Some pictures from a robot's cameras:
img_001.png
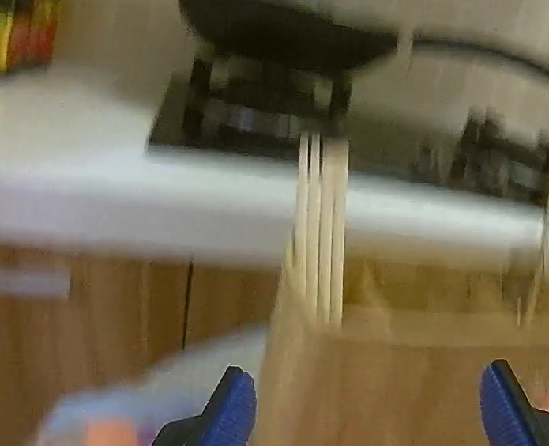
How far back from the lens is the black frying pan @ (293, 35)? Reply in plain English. I'd say 52.1cm.
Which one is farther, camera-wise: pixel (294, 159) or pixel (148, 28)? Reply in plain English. Pixel (148, 28) is further.
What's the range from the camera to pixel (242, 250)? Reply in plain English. Somewhere near 39.0cm.
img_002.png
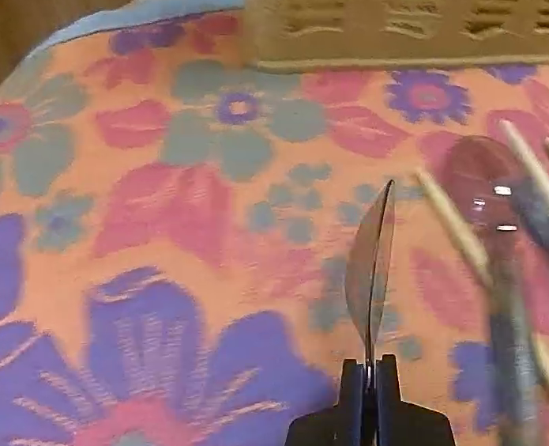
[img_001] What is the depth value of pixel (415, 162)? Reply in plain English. Maybe 55.4cm.
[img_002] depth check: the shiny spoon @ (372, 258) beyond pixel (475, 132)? No.
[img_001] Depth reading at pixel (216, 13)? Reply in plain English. Its depth is about 51.9cm.
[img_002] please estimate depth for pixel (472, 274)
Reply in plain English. Looks like 15.4cm.
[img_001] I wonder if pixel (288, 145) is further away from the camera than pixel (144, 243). Yes.
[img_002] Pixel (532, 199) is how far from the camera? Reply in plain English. I'd say 17.2cm.
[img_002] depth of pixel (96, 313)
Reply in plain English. I'd say 14.9cm.
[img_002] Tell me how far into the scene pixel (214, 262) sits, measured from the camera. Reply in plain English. Somewhere near 15.9cm.
